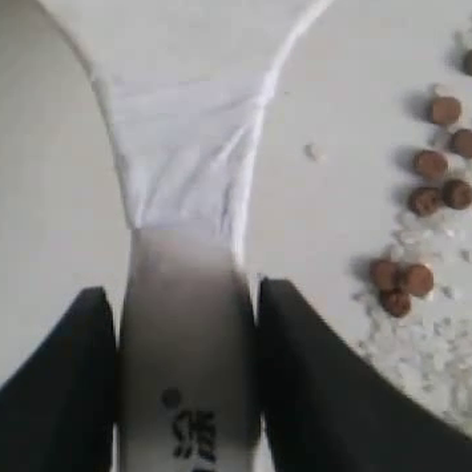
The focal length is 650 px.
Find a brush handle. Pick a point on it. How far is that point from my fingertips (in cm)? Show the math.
Where the fingertips would meet: pixel (184, 332), depth ≈ 12.0 cm
Brush handle: pixel (188, 403), depth ≈ 9.2 cm
Forward = object depth − fingertip depth = 9.2 − 12.0 = -2.8 cm
Right of the fingertips ≈ 0.0 cm
Down from the fingertips ≈ 0.3 cm
Distance = √(forward² + right² + down²) = √((-2.8)² + 0.0² + 0.3²) = 2.8 cm
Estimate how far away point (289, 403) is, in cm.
9.0
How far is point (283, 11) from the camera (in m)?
0.099
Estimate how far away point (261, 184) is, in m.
0.167
